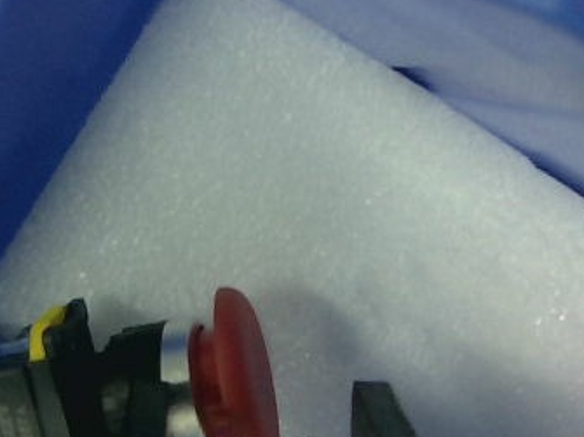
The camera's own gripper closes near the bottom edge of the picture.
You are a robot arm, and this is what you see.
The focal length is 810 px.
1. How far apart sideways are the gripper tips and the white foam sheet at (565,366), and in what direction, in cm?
7.1 cm to the right, approximately.
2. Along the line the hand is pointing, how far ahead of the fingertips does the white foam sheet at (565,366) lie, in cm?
About 2.4 cm along the axis.
